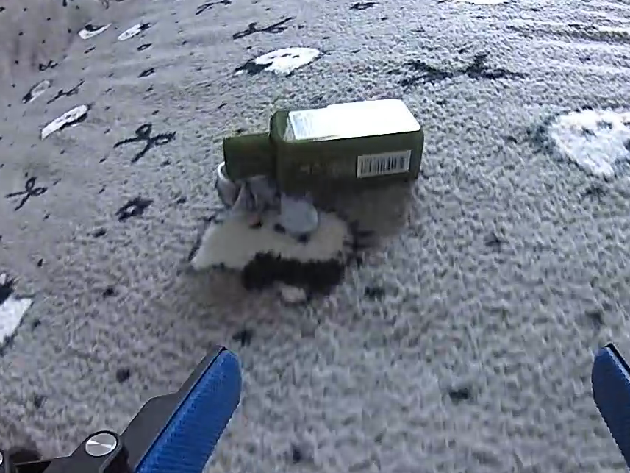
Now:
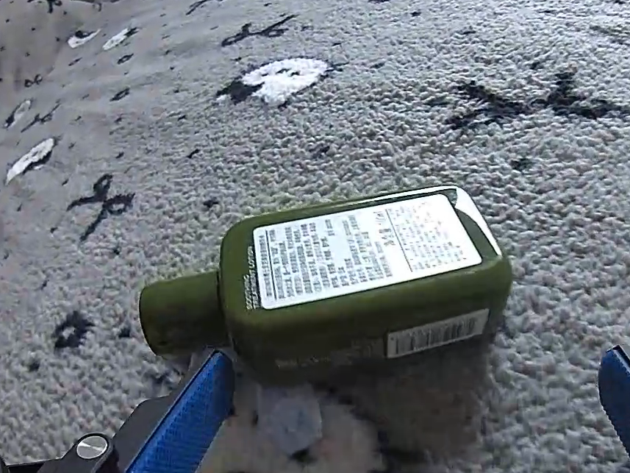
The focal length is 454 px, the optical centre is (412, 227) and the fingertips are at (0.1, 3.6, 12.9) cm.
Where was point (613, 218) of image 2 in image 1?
[494, 126]
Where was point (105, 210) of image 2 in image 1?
[151, 143]
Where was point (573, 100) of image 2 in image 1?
[482, 69]
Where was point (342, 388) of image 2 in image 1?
[329, 205]
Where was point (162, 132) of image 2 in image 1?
[192, 95]
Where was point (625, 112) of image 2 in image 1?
[516, 75]
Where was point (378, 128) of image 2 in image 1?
[354, 86]
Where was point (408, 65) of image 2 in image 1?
[376, 51]
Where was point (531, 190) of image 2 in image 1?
[446, 114]
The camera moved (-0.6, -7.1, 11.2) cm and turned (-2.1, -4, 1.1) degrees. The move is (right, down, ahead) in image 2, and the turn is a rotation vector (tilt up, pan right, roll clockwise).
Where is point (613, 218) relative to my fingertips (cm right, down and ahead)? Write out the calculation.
Same point in image 1: (494, 126)
Lens distortion: large, but it has little effect on this depth
Without the rotation = (494, 126) rotated by (2.1, 4, -1.1) degrees = (526, 105)
Disparity in y = 105 - 218 = -113 px
Pixels from centre = 105 - 227 = -122 px
Depth = (focal length * move down - pixels from centre * move ahead) / disparity = (454 * (-7.1) - (-122) * 11.2) / (-113) = (-3223.4 - (-1366.4)) / (-113) = -1857 / (-113) = 16.4 cm
Right of the camera ≈ 7.8 cm
Down from the camera ≈ -0.4 cm
Offset = (right, down, depth) - fingertips = (7.8, -0.4, 16.4) - (0.1, 3.6, 12.9) = (7.7, -4.0, 3.5) cm
Is that point where the fingertips would close? no
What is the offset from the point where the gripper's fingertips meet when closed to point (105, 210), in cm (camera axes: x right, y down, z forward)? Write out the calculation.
Same point in image 1: (151, 143)
Lens distortion: too large to triangulate
Depth by eye ≈ 24.2 cm
Right of the camera ≈ -19.6 cm
Down from the camera ≈ -1.1 cm
Offset = (right, down, depth) - fingertips = (-19.6, -1.1, 24.2) - (0.1, 3.6, 12.9) = (-19.7, -4.7, 11.3) cm
Is that point where the fingertips would close? no
